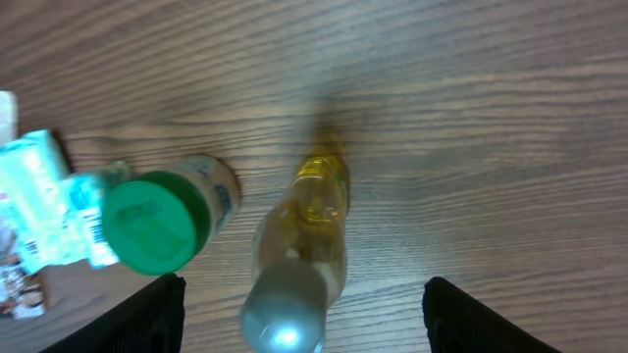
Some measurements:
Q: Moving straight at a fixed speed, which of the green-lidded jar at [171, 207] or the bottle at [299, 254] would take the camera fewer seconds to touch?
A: The bottle.
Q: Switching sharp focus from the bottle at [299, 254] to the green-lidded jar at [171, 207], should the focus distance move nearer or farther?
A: Farther.
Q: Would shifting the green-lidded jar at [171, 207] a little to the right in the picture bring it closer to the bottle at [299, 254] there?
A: Yes.
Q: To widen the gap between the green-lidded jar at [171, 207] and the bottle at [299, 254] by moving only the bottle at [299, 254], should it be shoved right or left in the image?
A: Right.
